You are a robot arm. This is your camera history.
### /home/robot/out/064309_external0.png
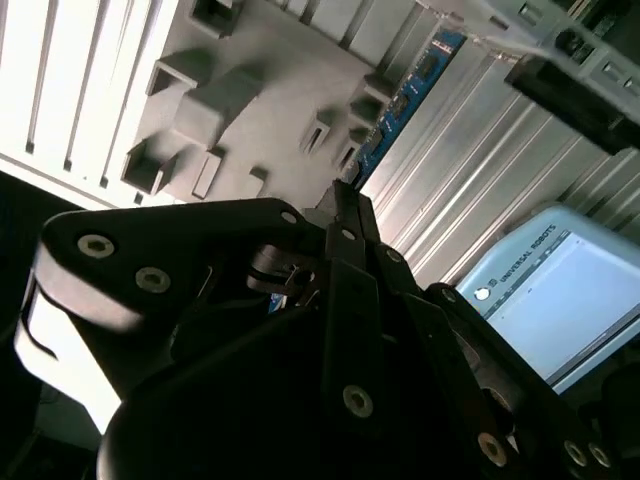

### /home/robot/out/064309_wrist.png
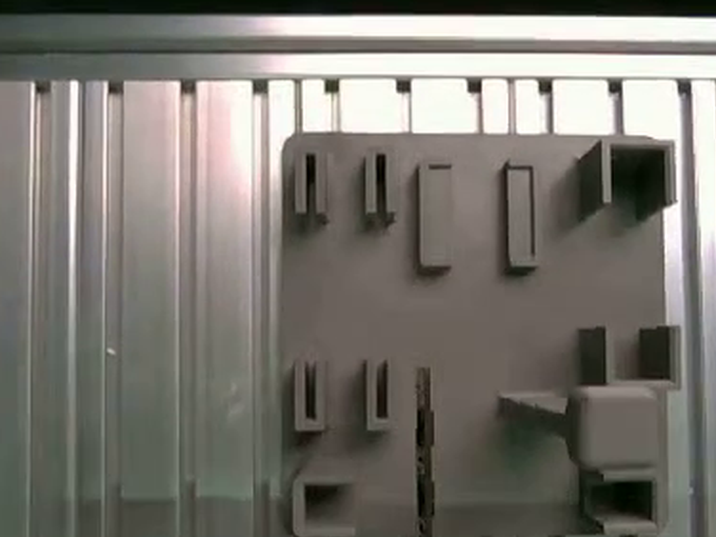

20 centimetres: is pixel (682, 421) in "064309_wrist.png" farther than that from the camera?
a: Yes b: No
a: Yes
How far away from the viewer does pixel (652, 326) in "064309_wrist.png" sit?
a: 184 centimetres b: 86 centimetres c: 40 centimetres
c: 40 centimetres
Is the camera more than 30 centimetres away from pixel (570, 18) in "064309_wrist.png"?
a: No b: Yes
b: Yes
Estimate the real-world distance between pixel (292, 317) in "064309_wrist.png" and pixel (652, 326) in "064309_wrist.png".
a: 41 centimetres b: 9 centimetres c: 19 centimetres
c: 19 centimetres
